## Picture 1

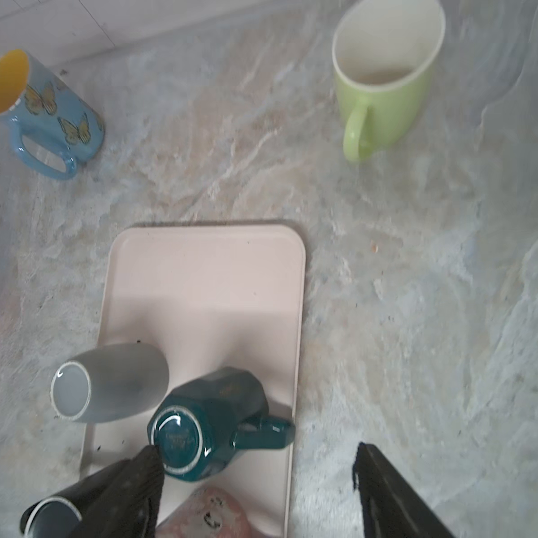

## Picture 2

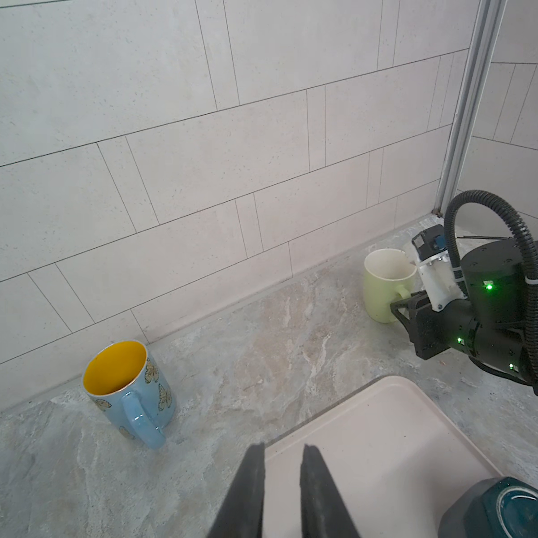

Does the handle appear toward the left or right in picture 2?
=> left
